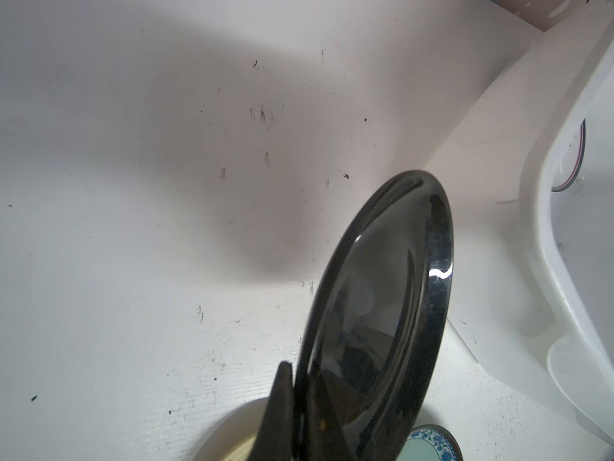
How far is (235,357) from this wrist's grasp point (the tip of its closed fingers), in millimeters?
140

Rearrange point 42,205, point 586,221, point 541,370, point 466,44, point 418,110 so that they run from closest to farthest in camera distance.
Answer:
point 42,205
point 541,370
point 418,110
point 466,44
point 586,221

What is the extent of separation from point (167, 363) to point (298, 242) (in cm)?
13.6

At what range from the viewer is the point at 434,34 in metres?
0.32

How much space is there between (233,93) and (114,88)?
8.5 cm

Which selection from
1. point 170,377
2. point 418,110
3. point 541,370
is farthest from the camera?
point 418,110

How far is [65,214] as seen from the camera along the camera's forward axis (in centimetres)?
16.6

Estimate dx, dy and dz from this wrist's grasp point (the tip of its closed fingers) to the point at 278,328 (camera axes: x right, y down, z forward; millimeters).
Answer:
(-21, 32, 136)

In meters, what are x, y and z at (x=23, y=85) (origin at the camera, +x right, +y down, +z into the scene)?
(-0.183, -0.087, 0.157)

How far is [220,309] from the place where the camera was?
0.21m

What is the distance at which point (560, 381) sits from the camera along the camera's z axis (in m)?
0.20

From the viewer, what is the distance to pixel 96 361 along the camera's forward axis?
0.17 m

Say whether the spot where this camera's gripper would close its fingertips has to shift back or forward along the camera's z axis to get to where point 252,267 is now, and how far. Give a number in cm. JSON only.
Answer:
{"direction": "forward", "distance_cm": 12.6}

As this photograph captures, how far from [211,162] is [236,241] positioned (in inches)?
2.49

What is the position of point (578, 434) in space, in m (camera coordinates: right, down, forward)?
(0.453, 0.318, 0.459)

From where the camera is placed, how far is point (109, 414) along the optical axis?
17.7 centimetres

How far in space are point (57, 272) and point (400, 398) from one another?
0.23m

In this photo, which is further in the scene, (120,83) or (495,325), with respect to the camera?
(495,325)

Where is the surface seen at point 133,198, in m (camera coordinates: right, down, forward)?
(-0.127, -0.022, 0.183)

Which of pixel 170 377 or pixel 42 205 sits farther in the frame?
pixel 170 377

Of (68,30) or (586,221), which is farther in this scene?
(586,221)

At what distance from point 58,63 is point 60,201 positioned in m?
0.09

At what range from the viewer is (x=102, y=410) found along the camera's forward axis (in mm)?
175

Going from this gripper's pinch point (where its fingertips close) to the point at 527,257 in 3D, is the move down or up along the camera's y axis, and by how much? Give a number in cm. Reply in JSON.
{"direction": "up", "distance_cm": 3.5}

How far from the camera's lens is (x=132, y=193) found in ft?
0.60

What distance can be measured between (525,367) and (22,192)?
0.41 m

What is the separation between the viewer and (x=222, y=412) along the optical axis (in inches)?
8.25
